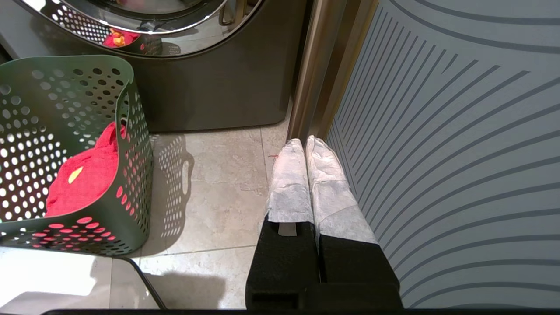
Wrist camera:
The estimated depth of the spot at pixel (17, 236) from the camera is 44.4 centimetres.
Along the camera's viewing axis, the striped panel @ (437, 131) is 23.2 centimetres out.
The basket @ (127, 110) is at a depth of 56.1 centimetres.
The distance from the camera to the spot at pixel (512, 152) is 17.7 centimetres.
